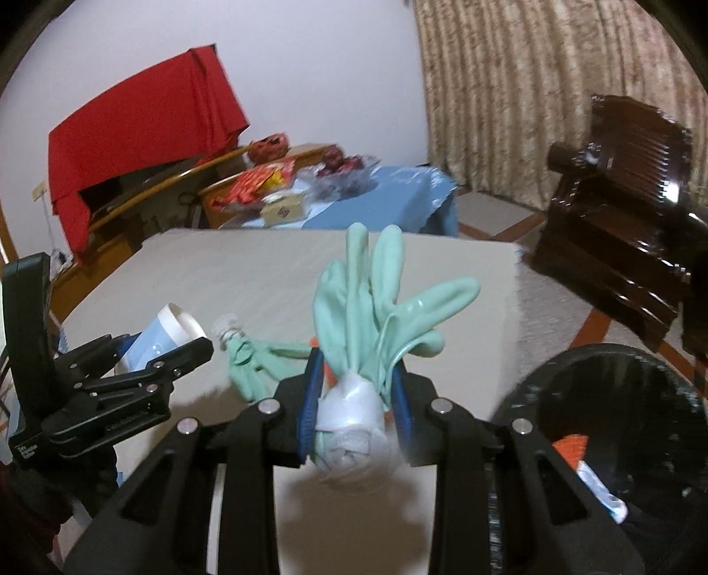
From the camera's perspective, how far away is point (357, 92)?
168.1 centimetres

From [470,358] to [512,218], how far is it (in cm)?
170.5

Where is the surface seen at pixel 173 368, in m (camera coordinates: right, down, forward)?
(-0.112, 0.048, 0.135)

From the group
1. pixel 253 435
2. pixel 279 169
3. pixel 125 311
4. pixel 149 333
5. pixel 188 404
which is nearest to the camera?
pixel 253 435

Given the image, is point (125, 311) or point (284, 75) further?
point (284, 75)

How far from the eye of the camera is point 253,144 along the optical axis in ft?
4.210

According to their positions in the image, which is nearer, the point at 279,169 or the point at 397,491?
the point at 397,491

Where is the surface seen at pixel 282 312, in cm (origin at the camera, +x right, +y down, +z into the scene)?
(-11.0, 3.3, 40.4)

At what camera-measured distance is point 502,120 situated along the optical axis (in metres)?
1.525

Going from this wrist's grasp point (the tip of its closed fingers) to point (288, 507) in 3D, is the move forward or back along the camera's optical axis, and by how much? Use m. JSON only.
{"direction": "forward", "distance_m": 0.051}

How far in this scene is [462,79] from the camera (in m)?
1.568

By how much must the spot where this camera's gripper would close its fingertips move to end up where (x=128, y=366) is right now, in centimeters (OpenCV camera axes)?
(-16.0, 1.7, 0.5)

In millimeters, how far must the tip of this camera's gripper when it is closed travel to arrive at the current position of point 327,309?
31

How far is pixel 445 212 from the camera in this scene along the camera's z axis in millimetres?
998

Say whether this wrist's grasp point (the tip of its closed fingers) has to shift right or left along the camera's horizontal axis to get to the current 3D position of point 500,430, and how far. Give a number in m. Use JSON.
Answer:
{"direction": "right", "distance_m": 0.045}

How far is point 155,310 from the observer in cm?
47.9

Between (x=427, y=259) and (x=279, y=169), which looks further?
(x=279, y=169)

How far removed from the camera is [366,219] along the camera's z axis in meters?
0.629

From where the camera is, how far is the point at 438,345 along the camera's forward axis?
4.94 inches

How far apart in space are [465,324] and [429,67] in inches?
100.02

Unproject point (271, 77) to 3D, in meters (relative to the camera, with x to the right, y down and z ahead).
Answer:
(-0.551, -1.406, 1.320)

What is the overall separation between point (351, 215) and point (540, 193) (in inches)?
68.86

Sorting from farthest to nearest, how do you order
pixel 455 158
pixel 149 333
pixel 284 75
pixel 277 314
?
pixel 455 158 → pixel 284 75 → pixel 277 314 → pixel 149 333

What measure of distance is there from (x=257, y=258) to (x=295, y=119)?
151.8cm

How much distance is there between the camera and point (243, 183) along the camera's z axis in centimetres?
80.3

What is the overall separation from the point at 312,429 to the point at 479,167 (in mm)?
2385

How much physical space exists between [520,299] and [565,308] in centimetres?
83.0
